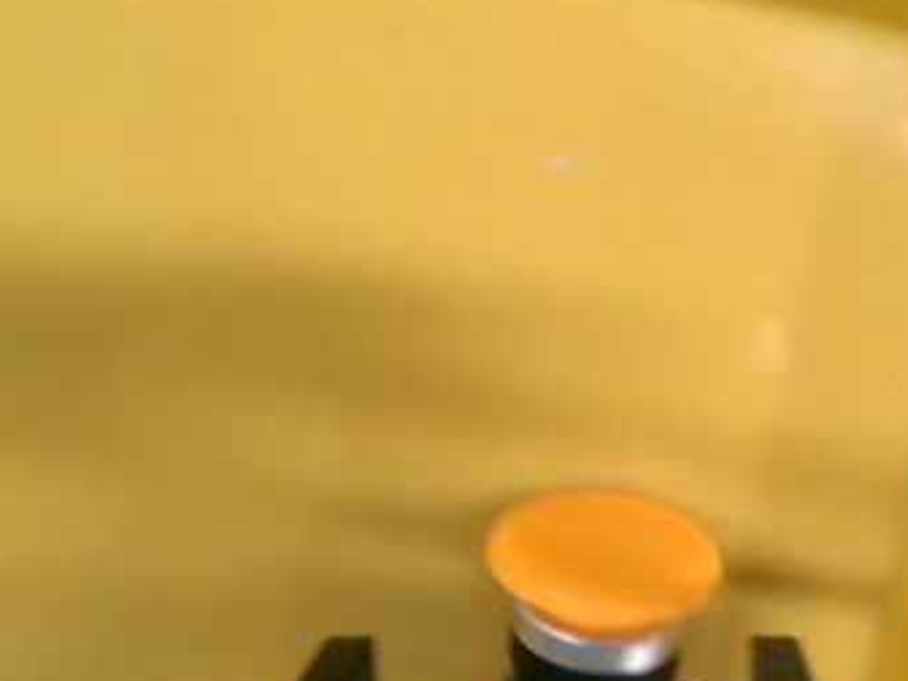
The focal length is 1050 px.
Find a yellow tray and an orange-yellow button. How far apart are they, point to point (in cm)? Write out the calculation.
Yellow tray: at (314, 133), depth ≈ 18.1 cm
Orange-yellow button: at (609, 566), depth ≈ 16.8 cm
Difference across the image ≈ 8.8 cm
Depth difference = 18.1 - 16.8 = 1.3 cm
Distance = √(difference across the image² + depth difference²) = √(8.8² + 1.3²) = 8.9 cm
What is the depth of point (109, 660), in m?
0.20
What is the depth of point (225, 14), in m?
0.18
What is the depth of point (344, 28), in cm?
17.8
